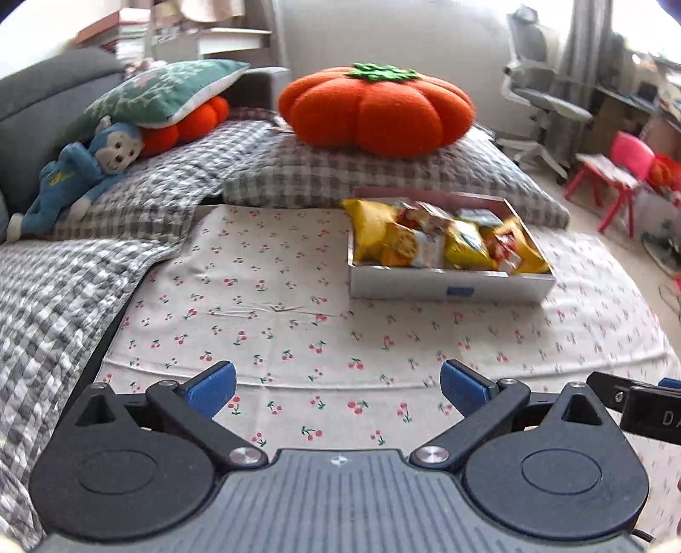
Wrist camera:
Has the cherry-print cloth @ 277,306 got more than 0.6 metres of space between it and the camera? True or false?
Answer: false
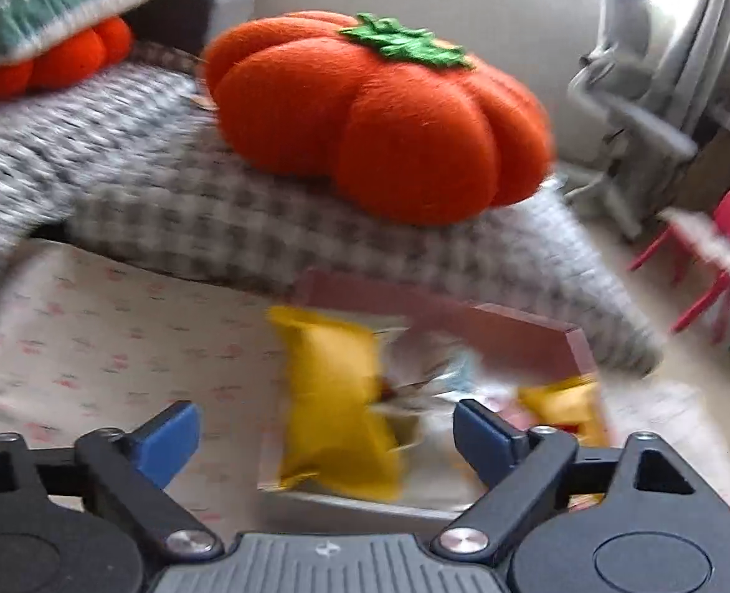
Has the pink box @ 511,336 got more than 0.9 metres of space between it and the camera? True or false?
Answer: false
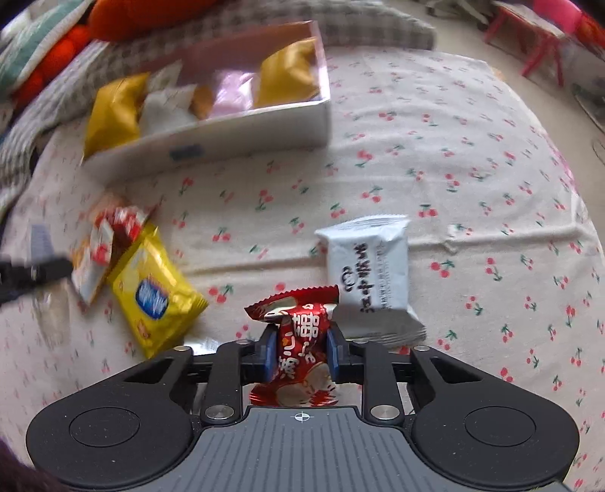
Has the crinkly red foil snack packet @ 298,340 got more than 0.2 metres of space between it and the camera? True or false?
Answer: false
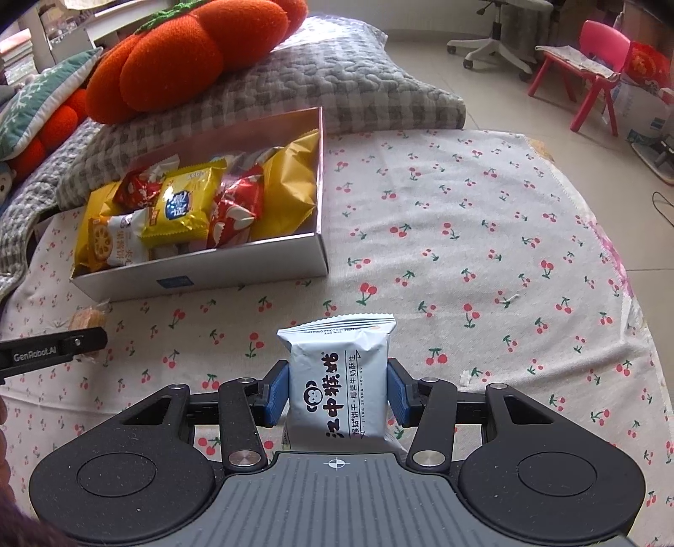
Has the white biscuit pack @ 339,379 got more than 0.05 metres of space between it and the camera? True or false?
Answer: true
